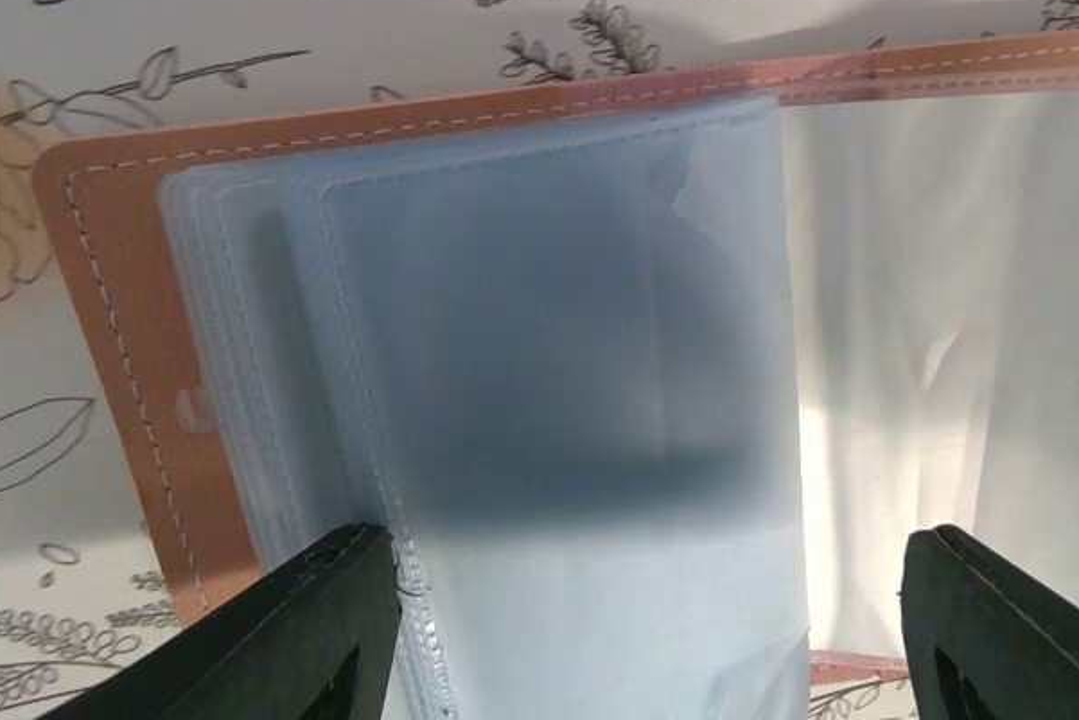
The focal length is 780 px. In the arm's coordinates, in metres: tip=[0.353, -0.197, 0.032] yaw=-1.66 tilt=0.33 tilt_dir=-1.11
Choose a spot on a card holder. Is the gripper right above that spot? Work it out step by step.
Card holder: at (144, 289)
Where the gripper would land: (630, 520)
Offset right in the image ≈ -0.056 m
Offset up in the image ≈ 0.035 m
Image right, in the arm's axes = (cos(yaw), sin(yaw)) = (cos(-1.66), sin(-1.66)) = (-0.089, -0.996)
Image up, in the arm's axes = (-sin(yaw), cos(yaw)) = (0.996, -0.089)
Move = offset right · image right + offset up · image up = -0.056 · (-0.089, -0.996) + 0.035 · (0.996, -0.089) = (0.040, 0.053) m
Goal = tip + move = (0.353, -0.197) + (0.040, 0.053) = (0.393, -0.144) m
Distance to move = √(0.040² + 0.053²) = 0.066 m
Lined up (within 0.02 m)? 0.066 ≥ 0.02, so no
